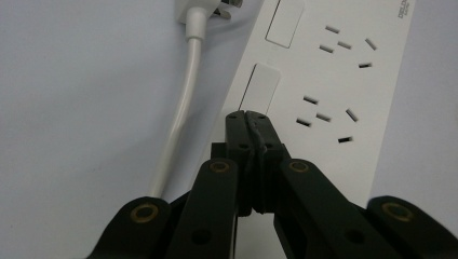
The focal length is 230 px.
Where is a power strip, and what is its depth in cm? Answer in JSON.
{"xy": [315, 78], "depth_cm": 12.1}
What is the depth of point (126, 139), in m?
0.132
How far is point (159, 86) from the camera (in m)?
0.138
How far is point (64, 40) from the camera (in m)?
0.138
